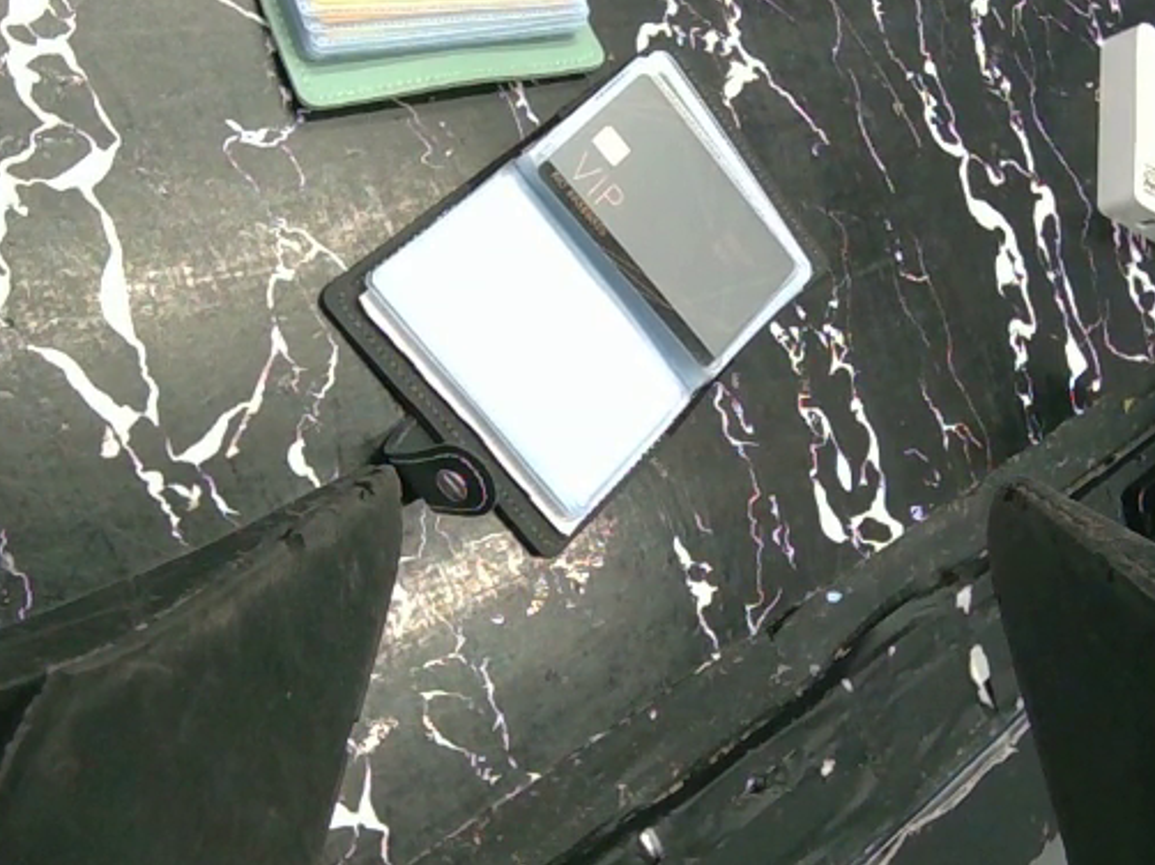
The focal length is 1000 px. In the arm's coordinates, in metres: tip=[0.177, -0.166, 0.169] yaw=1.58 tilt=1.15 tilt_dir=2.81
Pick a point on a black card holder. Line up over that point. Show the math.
Black card holder: at (456, 477)
Spot straight below the gripper: (359, 509)
Gap right in the image ~ 0.026 m
Gap up in the image ~ 0.010 m
Image right, in the arm's axes = (cos(yaw), sin(yaw)) = (cos(1.58), sin(1.58)) = (-0.009, 1.000)
Image up, in the arm's axes = (-sin(yaw), cos(yaw)) = (-1.000, -0.009)
Move = gap right * image right + gap up * image up = 0.026 * (-0.009, 1.000) + 0.010 * (-1.000, -0.009) = (-0.010, 0.026) m
Target = tip + move = (0.177, -0.166) + (-0.010, 0.026) = (0.167, -0.140) m
Length of the move = sqrt((-0.010)**2 + 0.026**2) = 0.028 m
Already lined up (within 0.02 m)? 0.028 >= 0.02, so no
